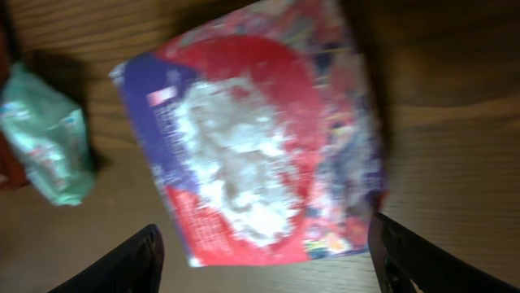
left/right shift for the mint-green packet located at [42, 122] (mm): left: 161
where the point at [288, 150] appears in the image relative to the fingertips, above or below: above
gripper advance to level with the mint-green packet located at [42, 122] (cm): 11.2
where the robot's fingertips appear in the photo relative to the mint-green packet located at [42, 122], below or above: below
